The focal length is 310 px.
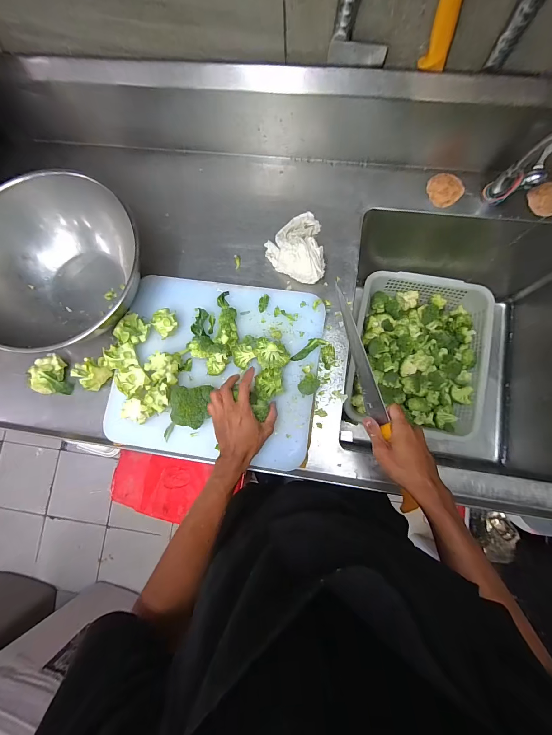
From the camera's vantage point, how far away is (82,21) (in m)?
0.539

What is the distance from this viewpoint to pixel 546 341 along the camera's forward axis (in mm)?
806

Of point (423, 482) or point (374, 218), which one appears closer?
point (423, 482)

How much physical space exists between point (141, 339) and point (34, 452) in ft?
4.891

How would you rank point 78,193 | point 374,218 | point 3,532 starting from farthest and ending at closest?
point 3,532 > point 374,218 > point 78,193

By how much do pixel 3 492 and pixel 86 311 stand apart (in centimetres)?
147.8

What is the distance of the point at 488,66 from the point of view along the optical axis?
512mm

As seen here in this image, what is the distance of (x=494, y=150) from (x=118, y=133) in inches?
31.71

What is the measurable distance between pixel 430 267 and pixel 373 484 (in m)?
0.630

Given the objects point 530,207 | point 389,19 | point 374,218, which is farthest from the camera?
point 374,218

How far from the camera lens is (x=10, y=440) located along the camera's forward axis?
1558 millimetres

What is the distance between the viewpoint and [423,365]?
831 millimetres

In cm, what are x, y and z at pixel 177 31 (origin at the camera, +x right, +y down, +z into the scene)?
(-16.6, -56.6, 54.3)

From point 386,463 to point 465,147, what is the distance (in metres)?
0.709

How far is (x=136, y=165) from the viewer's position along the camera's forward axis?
0.726m

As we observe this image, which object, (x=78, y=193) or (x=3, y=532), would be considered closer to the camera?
(x=78, y=193)

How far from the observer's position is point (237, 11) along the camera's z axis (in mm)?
500

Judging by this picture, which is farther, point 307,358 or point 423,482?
point 307,358

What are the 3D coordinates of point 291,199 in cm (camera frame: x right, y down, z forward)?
(3.5, -36.4, 69.1)

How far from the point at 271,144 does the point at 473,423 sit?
824 millimetres

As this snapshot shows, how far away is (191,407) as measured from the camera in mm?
549

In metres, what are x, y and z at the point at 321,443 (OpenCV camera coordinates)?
(0.087, 0.148, 0.593)

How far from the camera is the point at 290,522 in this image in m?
0.362
